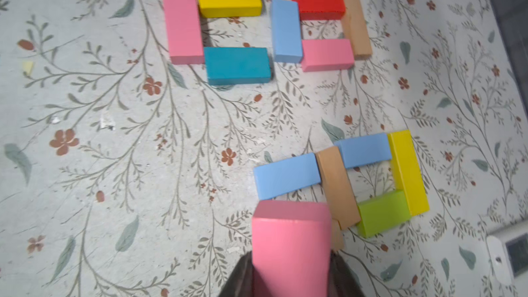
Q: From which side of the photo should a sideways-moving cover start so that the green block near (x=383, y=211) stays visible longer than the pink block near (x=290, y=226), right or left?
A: Left
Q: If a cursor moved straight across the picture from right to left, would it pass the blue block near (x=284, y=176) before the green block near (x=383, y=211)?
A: No
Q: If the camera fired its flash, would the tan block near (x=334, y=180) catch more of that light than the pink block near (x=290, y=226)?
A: No
